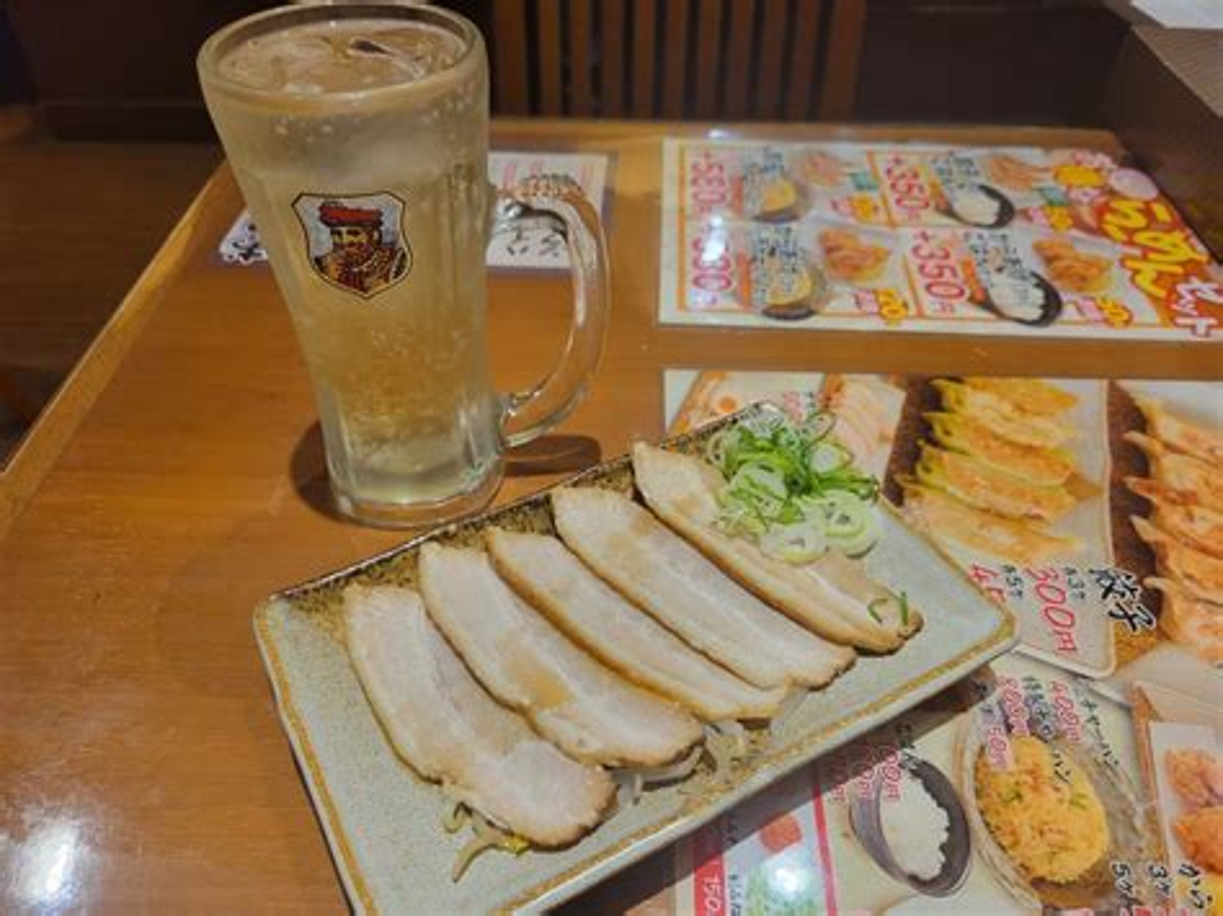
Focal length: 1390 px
What's the z-distance of the sliced pork chashu at x=623, y=630 from the camera?
41.0 cm
